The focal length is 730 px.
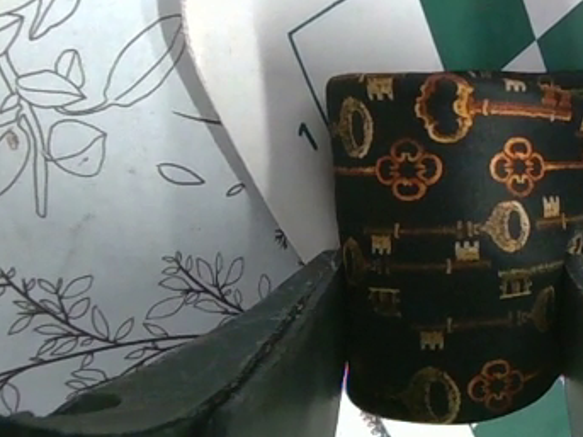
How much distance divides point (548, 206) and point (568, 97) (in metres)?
0.02

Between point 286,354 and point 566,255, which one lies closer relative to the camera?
point 286,354

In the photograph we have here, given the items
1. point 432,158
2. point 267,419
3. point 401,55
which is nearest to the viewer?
point 267,419

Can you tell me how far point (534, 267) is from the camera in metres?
0.12

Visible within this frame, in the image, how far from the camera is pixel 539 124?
0.386ft

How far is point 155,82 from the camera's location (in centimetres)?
13.2

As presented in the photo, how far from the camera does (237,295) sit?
145 mm

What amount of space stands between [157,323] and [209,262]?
14 millimetres

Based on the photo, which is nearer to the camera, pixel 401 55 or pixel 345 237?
pixel 345 237

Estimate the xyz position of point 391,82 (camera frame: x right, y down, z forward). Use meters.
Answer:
(0.017, -0.022, 0.119)

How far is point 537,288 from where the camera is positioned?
122 mm

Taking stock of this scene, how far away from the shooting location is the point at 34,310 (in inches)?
4.91

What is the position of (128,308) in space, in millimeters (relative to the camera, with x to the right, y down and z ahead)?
(-26, 15, 133)

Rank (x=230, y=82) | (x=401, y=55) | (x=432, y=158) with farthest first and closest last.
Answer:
(x=401, y=55), (x=230, y=82), (x=432, y=158)

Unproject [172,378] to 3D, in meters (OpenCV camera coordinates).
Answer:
(-0.013, 0.018, 0.089)

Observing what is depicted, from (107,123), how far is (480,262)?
65mm

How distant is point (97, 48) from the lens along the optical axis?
0.13 m

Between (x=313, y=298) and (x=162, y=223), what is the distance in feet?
0.11

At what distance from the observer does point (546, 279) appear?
0.12m

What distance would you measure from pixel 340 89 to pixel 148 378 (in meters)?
0.06

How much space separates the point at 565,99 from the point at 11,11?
8.8 cm

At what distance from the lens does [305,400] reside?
9.3cm

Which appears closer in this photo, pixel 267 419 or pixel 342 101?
pixel 267 419
